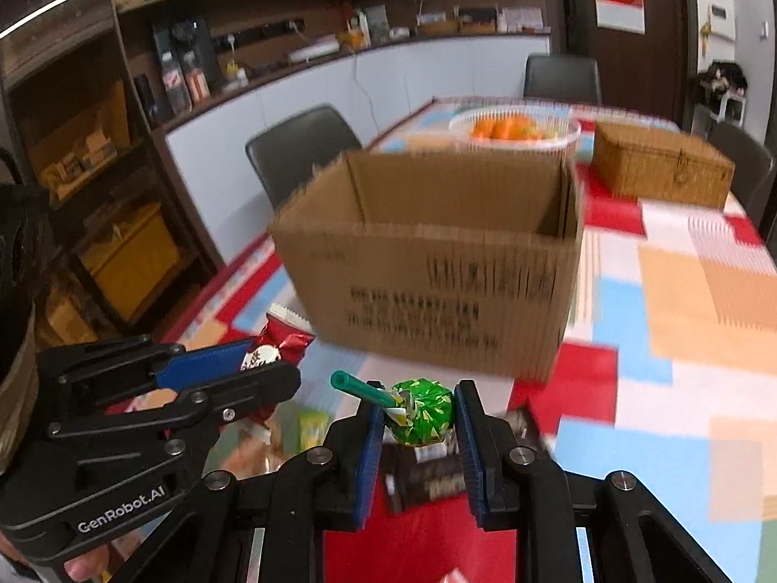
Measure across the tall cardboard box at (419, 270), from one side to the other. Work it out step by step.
Real size ≈ 20.0 cm
Opposite edges: (407, 358), (437, 152)
Size in the image = √((437 - 407)² + (358 - 152)²) = 208 px
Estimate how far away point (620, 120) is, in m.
0.80
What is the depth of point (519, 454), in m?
0.07
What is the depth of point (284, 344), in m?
0.15
